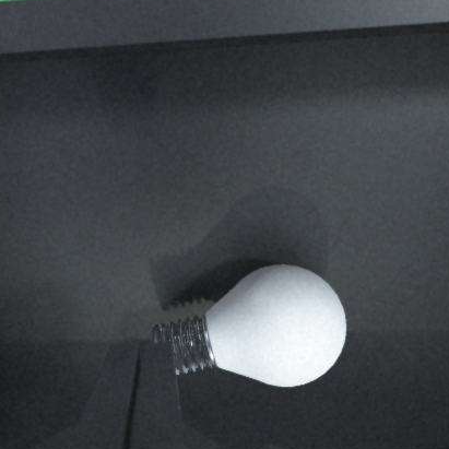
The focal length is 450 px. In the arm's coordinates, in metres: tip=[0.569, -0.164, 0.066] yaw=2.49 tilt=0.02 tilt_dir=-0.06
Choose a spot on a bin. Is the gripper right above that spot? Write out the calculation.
Bin: pixel (156, 209)
Where the gripper would land: (161, 261)
Offset right in the picture ~ 0.000 m
Offset up in the picture ~ 0.019 m
Picture right, in the arm's axes = (cos(yaw), sin(yaw)) = (cos(2.49), sin(2.49)) = (-0.795, 0.606)
Picture up, in the arm's axes = (-sin(yaw), cos(yaw)) = (-0.606, -0.795)
Move = offset right * picture right + offset up * picture up = 0.000 * (-0.795, 0.606) + 0.019 * (-0.606, -0.795) = (-0.012, -0.015) m
Goal = tip + move = (0.569, -0.164) + (-0.012, -0.015) = (0.557, -0.179) m
Length of the move = sqrt((-0.012)**2 + (-0.015)**2) = 0.019 m
Lined up (within 0.02 m)? 0.019 < 0.02, so yes
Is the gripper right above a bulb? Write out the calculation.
Bulb: pixel (264, 329)
Where the gripper would land: (161, 261)
Offset right in the picture ~ 0.029 m
Offset up in the picture ~ -0.005 m
Picture right, in the arm's axes = (cos(yaw), sin(yaw)) = (cos(2.49), sin(2.49)) = (-0.795, 0.606)
Picture up, in the arm's axes = (-sin(yaw), cos(yaw)) = (-0.606, -0.795)
Move = offset right * picture right + offset up * picture up = 0.029 * (-0.795, 0.606) + (-0.005) * (-0.606, -0.795) = (-0.020, 0.022) m
Goal = tip + move = (0.569, -0.164) + (-0.020, 0.022) = (0.549, -0.142) m
Length of the move = sqrt((-0.020)**2 + 0.022**2) = 0.030 m
Lined up (within 0.02 m)? 0.030 >= 0.02, so no
